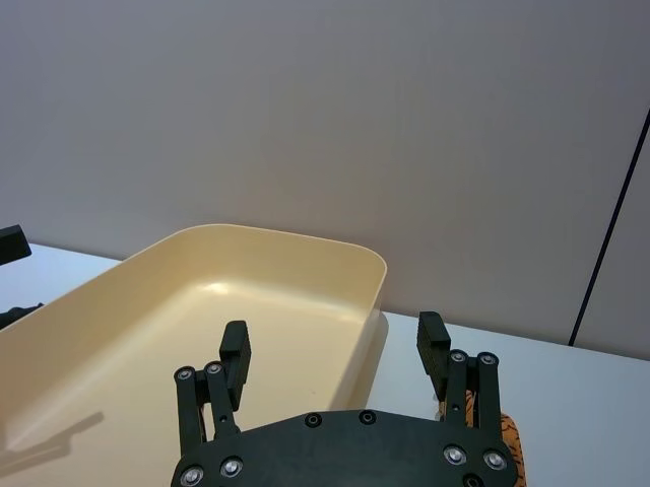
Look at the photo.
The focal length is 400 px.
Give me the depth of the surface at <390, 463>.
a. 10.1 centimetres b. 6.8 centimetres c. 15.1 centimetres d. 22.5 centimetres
a
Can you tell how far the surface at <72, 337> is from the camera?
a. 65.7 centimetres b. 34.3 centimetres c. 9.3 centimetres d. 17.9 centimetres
b
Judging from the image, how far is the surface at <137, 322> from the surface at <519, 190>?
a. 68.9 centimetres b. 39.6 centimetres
b
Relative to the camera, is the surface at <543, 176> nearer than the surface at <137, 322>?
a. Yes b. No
a
